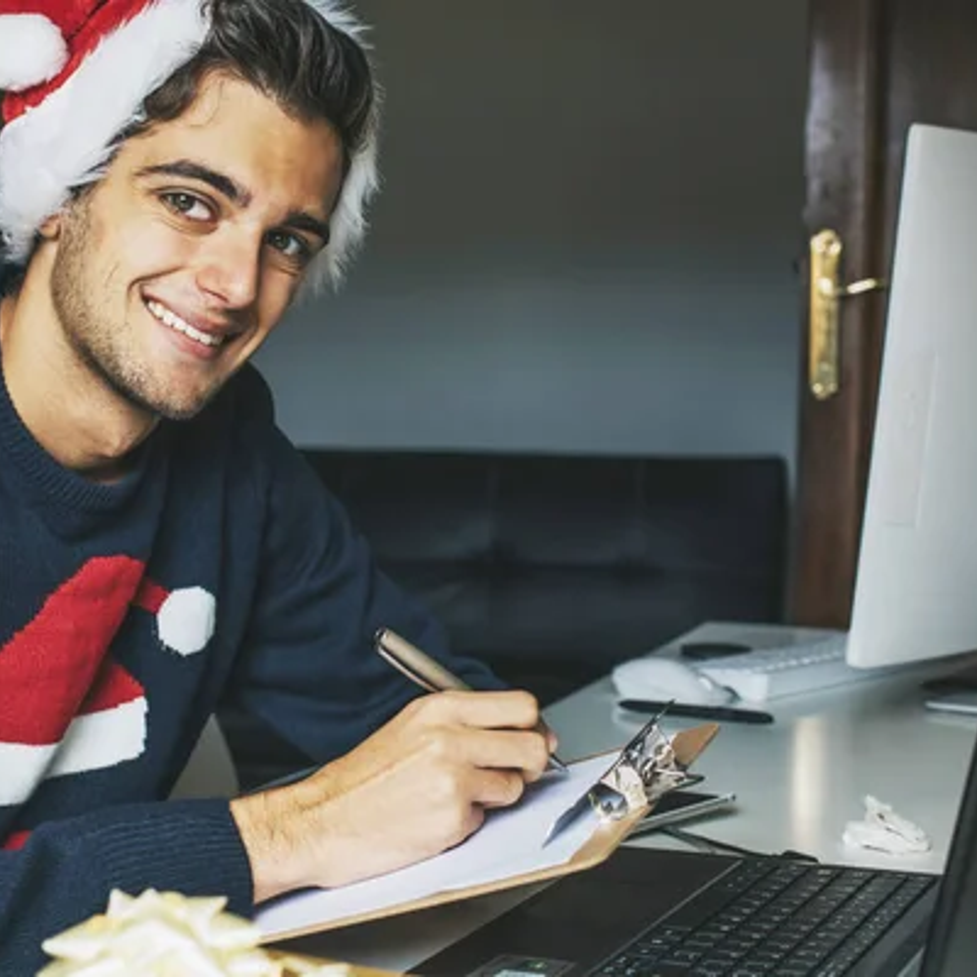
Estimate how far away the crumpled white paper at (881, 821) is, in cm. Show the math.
Opposite edges: (841, 839), (928, 839)
True size ≈ 6.3 cm
Size in the image = 928 - 841 = 87 px
Focal length ≈ 1830 px
Depth = focal length · true size / size in the image = 1830 · 6.3 / 87 = 132.5 cm
